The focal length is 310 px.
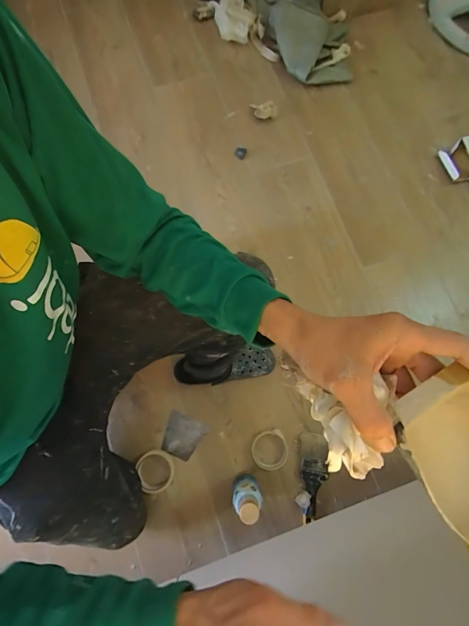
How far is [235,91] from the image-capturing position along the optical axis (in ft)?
3.306

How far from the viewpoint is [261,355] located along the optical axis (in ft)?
2.574

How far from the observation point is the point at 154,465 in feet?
2.544

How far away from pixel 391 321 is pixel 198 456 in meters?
0.694

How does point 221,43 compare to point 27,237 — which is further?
point 221,43

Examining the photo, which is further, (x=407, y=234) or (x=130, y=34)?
(x=130, y=34)

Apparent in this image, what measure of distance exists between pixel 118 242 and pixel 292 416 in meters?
0.650

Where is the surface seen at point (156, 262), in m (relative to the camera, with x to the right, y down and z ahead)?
(-0.090, -0.058, 0.354)

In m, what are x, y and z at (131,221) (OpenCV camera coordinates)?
(-0.108, -0.096, 0.323)

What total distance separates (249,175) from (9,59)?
80.8 centimetres

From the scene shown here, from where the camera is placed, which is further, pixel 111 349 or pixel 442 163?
pixel 442 163

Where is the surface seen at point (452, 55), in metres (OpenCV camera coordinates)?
(0.779, -0.919, 1.101)

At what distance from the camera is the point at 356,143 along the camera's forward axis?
91.4cm

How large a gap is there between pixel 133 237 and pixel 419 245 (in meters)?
0.868

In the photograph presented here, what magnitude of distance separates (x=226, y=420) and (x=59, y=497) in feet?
1.277

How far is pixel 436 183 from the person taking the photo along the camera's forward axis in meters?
0.946

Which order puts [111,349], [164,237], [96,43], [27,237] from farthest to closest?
[96,43], [111,349], [164,237], [27,237]

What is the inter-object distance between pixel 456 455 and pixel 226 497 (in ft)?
2.206

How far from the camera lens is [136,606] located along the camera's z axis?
0.837 ft

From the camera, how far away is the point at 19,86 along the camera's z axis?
20.0 centimetres

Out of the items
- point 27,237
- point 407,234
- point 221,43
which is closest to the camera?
point 27,237

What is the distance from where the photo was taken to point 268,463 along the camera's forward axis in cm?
77.2

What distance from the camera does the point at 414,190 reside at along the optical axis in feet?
2.988
